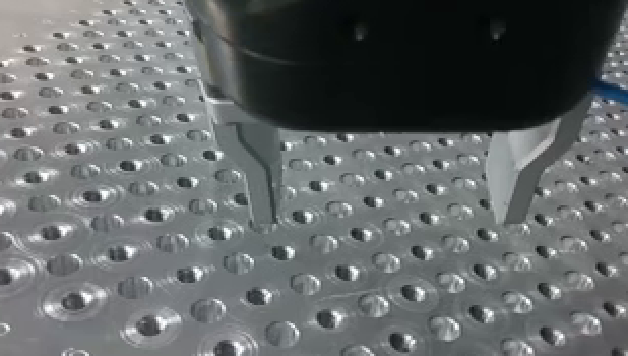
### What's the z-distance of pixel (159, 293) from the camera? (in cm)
About 16.2 centimetres.

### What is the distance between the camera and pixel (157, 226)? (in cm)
About 18.4 centimetres from the camera.

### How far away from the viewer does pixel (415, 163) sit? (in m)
Approximately 0.241 metres.

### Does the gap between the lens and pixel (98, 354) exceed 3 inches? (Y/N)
Y

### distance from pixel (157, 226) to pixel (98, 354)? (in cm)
That's roughly 4.9 centimetres.

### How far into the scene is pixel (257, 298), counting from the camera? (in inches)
Roughly 6.6 inches.

